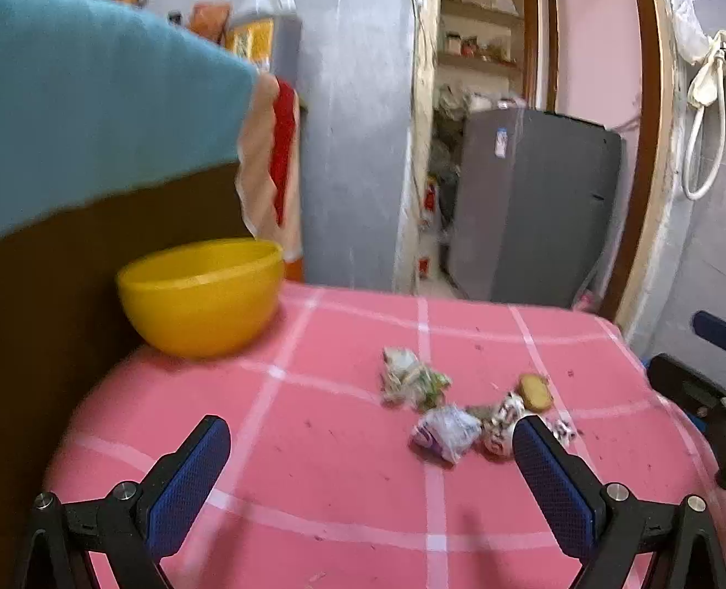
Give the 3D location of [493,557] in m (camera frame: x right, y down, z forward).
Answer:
(0.059, 0.118, 0.109)

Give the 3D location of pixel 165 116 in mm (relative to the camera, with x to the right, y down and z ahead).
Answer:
(-135, -125, 180)

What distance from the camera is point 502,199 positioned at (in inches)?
40.81

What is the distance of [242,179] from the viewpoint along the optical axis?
1.208 feet

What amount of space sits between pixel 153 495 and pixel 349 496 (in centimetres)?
10.9

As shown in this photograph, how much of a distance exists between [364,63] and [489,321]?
21.38 inches

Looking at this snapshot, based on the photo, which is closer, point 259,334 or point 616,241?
point 259,334

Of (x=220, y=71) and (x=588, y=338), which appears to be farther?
(x=588, y=338)

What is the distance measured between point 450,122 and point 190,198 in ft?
4.874

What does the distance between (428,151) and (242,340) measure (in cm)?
56.4

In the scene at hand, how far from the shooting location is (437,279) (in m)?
1.650

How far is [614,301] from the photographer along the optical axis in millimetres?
827

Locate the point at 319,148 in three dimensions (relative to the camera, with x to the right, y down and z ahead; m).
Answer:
(-0.086, -0.291, 0.622)

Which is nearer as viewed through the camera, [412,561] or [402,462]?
[412,561]

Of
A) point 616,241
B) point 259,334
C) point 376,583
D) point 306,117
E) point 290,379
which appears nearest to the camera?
point 376,583

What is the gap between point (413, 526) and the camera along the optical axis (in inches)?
5.03

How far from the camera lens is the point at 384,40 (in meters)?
0.525

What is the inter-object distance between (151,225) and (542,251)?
1169mm

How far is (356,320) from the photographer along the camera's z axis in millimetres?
294

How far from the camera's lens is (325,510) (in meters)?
0.134

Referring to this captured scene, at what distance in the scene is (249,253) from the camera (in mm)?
295

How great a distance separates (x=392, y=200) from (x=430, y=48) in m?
0.343

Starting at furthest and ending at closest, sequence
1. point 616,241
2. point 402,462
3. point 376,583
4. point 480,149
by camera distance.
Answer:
point 480,149
point 616,241
point 402,462
point 376,583
